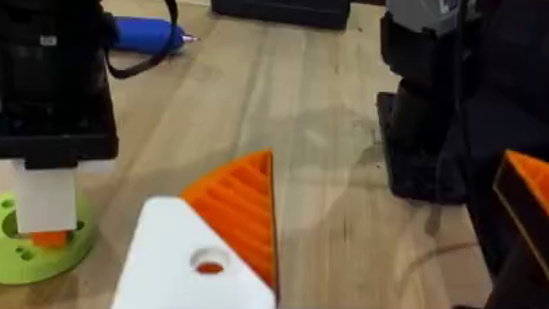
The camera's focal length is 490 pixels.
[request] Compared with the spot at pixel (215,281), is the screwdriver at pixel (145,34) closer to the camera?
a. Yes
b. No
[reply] b. No
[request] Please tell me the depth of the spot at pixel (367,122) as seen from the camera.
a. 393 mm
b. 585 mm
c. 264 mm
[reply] b. 585 mm
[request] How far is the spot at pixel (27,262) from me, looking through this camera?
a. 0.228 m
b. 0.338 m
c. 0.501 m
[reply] b. 0.338 m
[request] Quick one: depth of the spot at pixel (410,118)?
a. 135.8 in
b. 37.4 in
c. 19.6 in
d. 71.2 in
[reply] c. 19.6 in
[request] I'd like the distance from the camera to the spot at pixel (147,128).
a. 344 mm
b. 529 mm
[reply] b. 529 mm
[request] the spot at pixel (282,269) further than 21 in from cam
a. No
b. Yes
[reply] a. No
